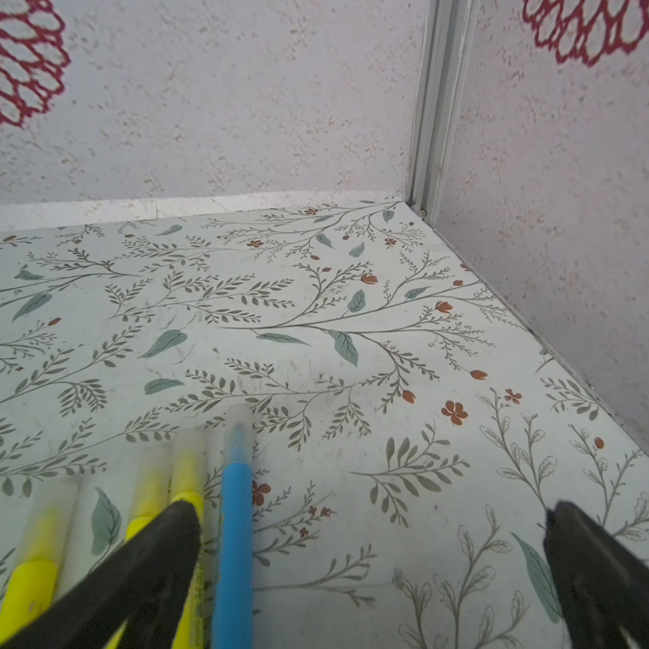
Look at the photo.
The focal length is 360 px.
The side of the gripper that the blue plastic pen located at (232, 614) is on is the left.
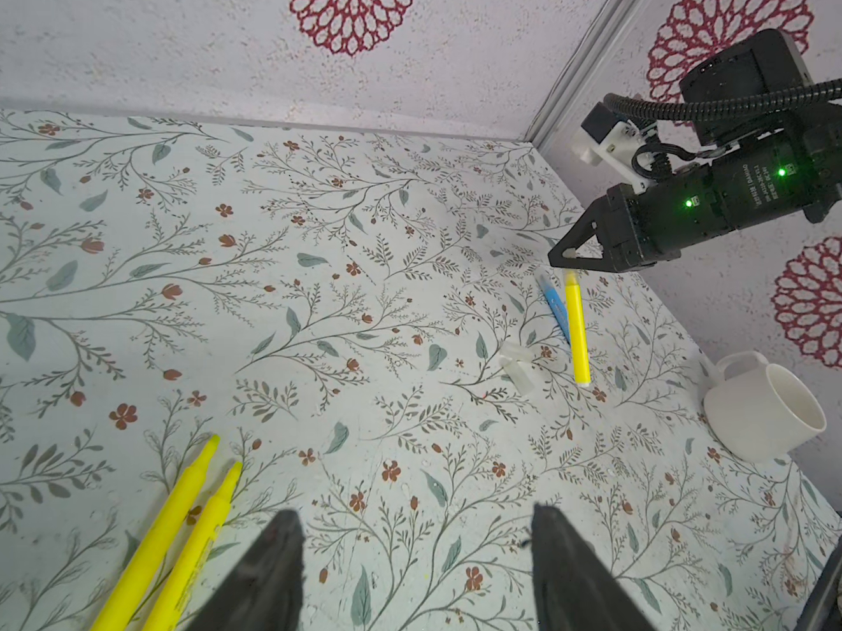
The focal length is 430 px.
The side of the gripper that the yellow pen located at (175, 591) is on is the left.
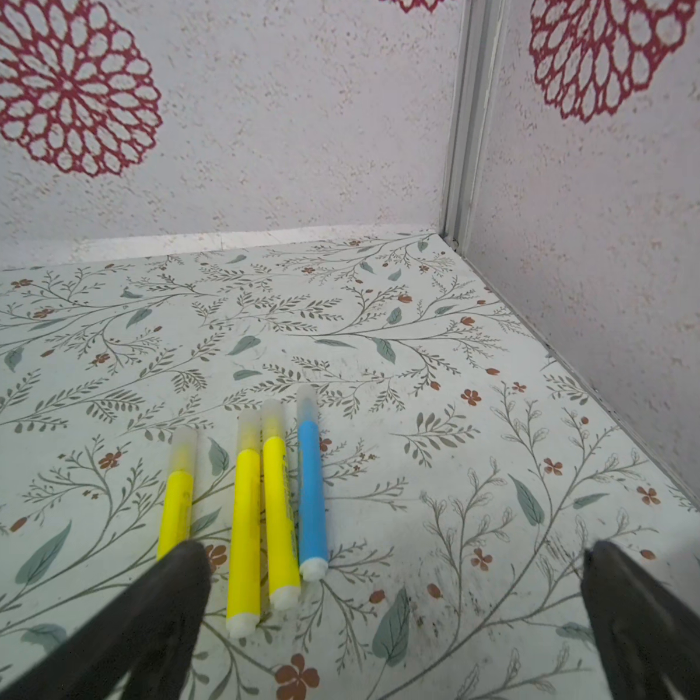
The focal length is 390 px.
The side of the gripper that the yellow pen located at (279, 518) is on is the left.
